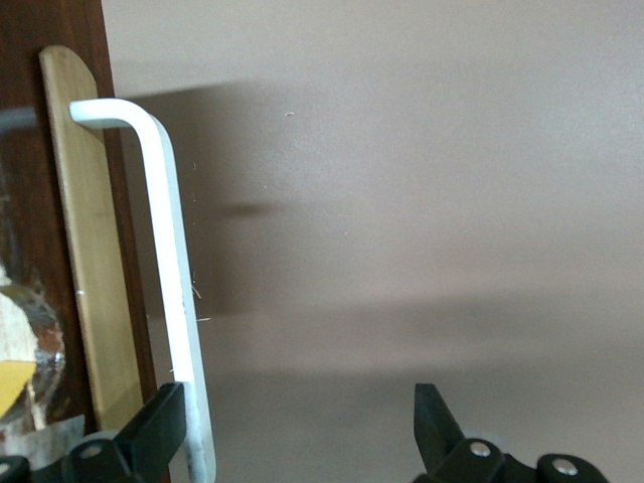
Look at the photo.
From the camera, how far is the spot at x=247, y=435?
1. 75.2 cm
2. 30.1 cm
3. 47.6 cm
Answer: 2.
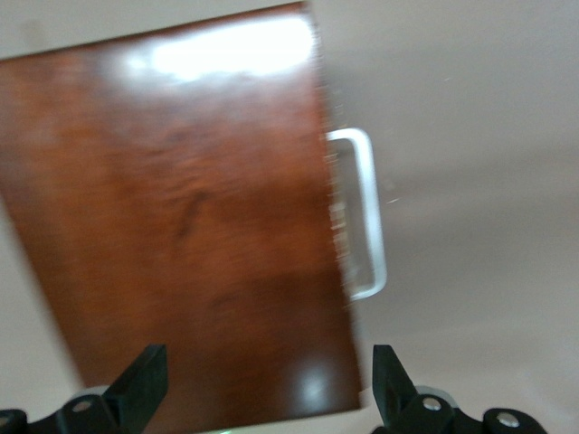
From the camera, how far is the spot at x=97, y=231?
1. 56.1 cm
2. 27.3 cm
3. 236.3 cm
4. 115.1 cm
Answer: 2.
